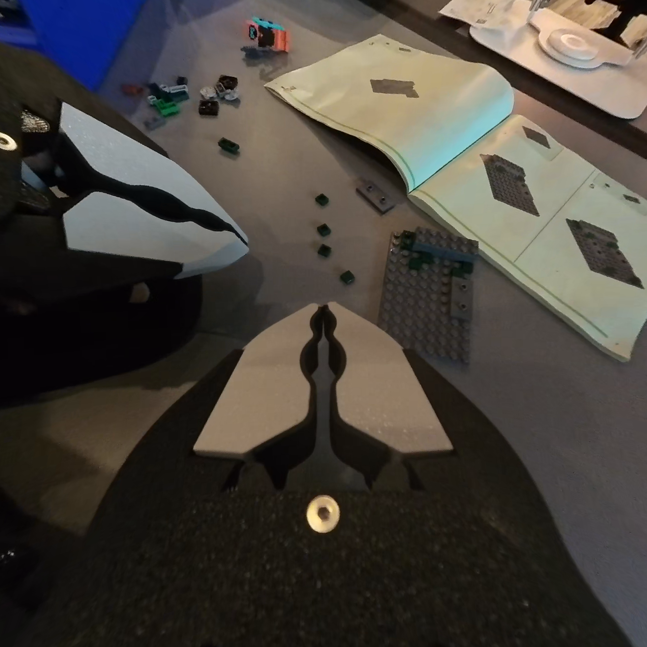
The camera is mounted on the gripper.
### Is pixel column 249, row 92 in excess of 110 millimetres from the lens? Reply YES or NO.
YES

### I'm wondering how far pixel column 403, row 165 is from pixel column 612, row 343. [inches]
roughly 8.0 inches

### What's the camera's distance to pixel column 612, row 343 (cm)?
roughly 19.4 centimetres

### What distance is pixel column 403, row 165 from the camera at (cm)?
roughly 22.1 centimetres

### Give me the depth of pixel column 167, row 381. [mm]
roughly 163 millimetres

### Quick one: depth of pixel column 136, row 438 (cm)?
roughly 15.0 centimetres

